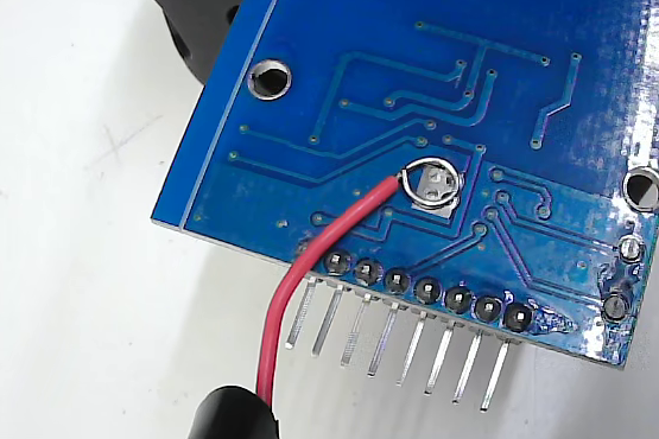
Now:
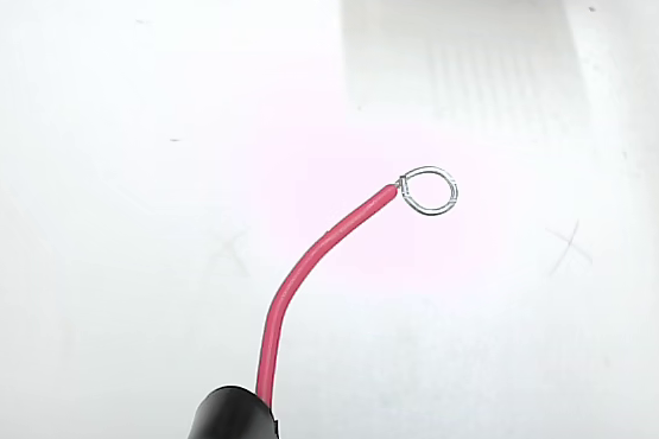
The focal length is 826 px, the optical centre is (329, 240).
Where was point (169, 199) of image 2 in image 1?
out of view
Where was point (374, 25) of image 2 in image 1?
[241, 276]
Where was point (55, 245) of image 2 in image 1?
out of view
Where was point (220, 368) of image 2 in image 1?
out of view
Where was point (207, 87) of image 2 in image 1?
[34, 315]
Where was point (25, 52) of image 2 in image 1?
out of view
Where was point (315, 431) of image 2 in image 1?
out of view
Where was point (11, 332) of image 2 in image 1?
out of view
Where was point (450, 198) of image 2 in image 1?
out of view
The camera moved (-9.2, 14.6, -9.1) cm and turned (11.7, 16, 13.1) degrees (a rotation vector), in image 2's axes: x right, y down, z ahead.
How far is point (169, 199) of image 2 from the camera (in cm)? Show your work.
Same point in image 1: out of view, so can't triangulate
Depth ≈ 26.0 cm
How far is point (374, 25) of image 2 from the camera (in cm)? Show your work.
Same point in image 1: (241, 276)
Lens distortion: too large to triangulate
Depth ≈ 29.4 cm
